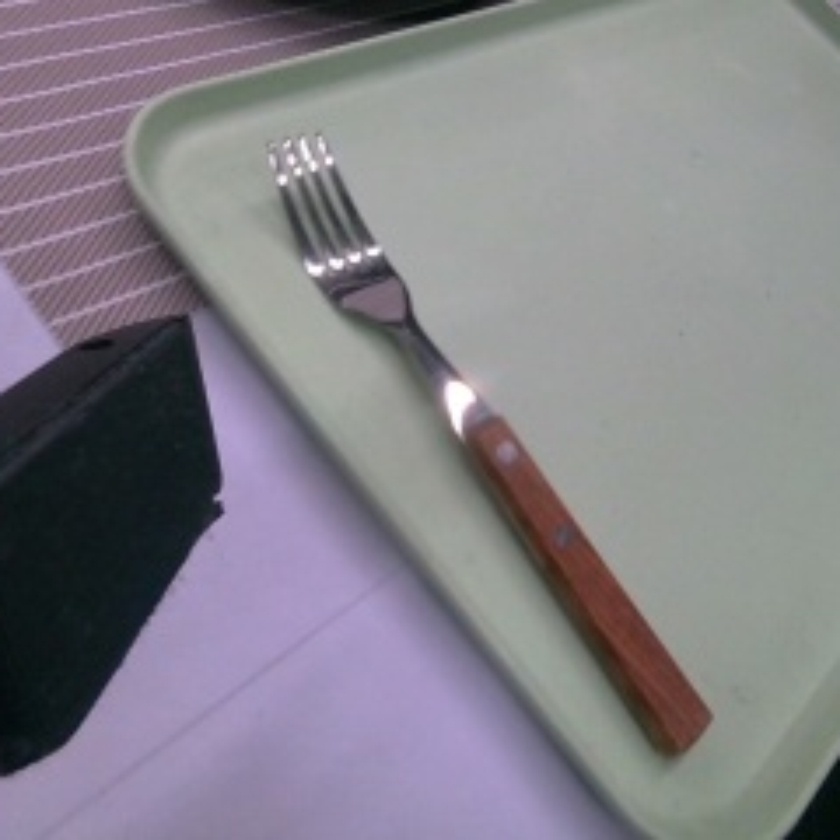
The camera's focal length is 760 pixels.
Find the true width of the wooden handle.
16 millimetres.
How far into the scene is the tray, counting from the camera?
300 millimetres.
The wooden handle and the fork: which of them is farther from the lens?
The fork.
